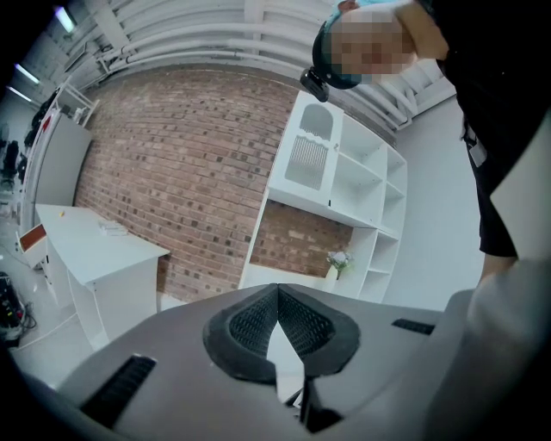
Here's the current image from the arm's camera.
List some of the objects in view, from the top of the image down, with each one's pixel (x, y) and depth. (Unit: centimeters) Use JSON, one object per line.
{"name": "white cabinet", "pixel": [328, 164], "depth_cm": 59.2}
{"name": "white flower vase", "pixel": [329, 284], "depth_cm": 76.8}

